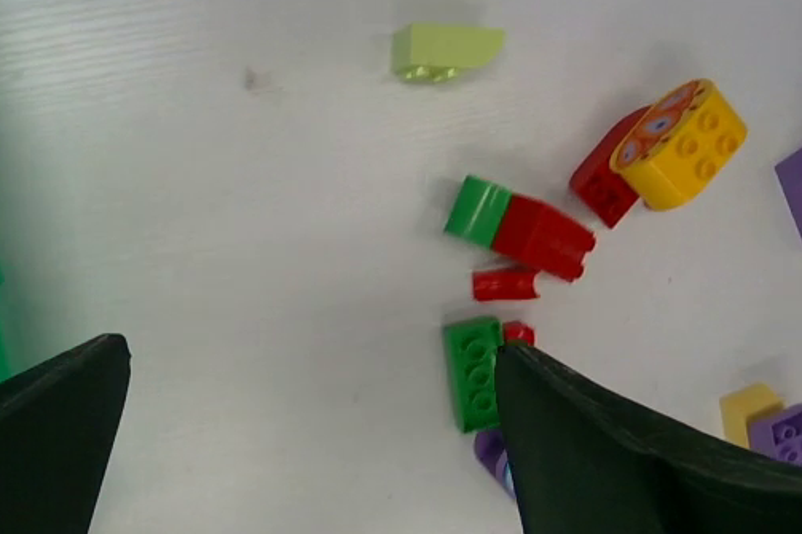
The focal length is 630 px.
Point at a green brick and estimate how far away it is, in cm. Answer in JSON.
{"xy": [472, 341], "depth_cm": 34.1}
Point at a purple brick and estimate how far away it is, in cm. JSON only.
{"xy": [799, 169], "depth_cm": 36.4}
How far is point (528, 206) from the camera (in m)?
0.302
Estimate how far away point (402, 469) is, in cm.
36.4
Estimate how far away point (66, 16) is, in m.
0.284
